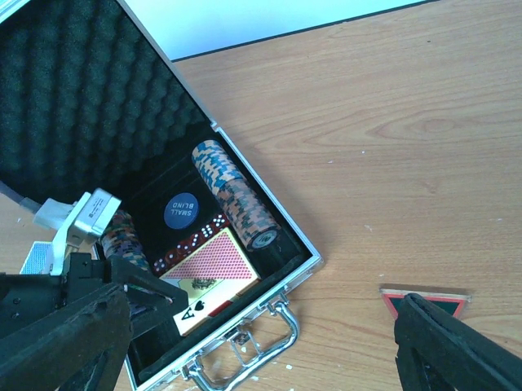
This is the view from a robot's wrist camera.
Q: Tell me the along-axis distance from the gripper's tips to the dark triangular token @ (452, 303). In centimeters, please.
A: roughly 11.4 cm
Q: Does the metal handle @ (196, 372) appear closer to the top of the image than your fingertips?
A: no
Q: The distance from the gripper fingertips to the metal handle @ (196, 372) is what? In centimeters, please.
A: roughly 22.4 cm
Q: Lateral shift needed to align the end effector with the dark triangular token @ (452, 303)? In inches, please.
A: 5.8 in to the right
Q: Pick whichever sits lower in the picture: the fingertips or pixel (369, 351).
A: pixel (369, 351)
